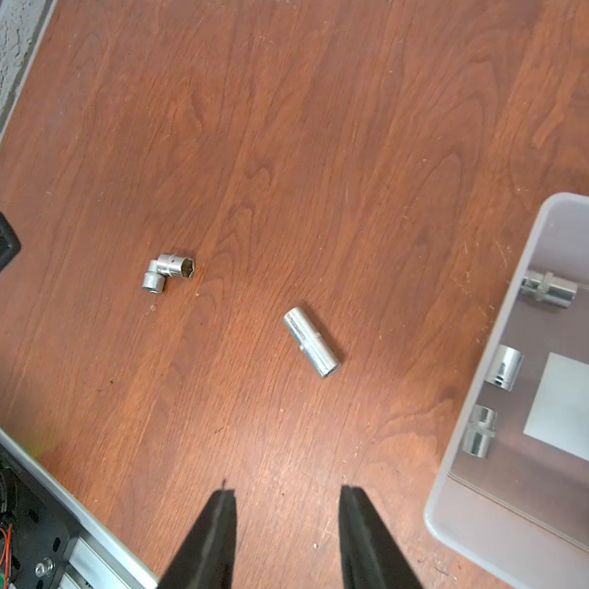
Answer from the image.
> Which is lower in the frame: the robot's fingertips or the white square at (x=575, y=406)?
In the frame, the robot's fingertips appear lower than the white square at (x=575, y=406).
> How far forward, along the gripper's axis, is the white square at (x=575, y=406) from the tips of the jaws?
0.089 m.
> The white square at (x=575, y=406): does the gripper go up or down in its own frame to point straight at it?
The gripper should go down.
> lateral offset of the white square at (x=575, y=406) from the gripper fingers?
From here, 0.154 m to the right.
